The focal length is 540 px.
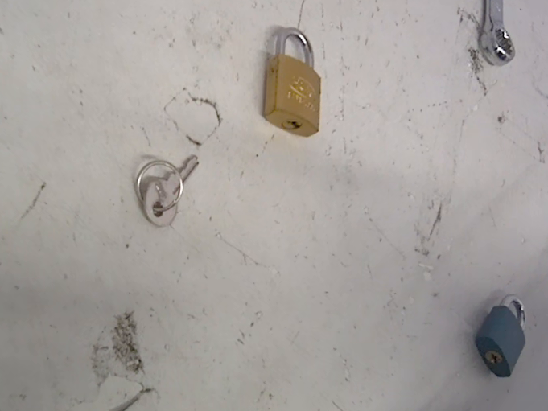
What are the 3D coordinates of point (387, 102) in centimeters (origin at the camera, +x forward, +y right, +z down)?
(29.3, 5.2, -4.5)

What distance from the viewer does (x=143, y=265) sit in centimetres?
17.8

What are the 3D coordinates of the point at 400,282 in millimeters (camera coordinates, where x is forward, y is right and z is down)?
(267, 56, 35)

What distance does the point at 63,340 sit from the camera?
0.503 feet

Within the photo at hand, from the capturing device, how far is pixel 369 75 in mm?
290

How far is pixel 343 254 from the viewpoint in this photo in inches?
9.66

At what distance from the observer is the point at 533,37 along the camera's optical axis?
0.420 m

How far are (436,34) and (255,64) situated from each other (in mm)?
143

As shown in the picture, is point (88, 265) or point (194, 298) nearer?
point (88, 265)

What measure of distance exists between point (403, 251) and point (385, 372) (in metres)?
0.057

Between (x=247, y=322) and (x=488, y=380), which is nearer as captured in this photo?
(x=247, y=322)

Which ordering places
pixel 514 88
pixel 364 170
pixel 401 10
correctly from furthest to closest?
pixel 514 88 > pixel 401 10 > pixel 364 170

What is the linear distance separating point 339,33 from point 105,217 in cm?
15.6

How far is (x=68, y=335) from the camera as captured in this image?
155 mm

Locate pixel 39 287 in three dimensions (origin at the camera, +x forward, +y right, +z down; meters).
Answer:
(0.152, -0.071, 0.023)

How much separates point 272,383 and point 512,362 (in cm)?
15.0

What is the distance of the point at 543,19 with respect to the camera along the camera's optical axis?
1.439 feet

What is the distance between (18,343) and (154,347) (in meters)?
0.045

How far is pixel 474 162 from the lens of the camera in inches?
13.18

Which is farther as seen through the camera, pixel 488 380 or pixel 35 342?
pixel 488 380

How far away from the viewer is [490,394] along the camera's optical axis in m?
0.293

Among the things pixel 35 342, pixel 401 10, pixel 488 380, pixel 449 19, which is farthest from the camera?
pixel 449 19

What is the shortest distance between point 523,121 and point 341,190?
0.182m
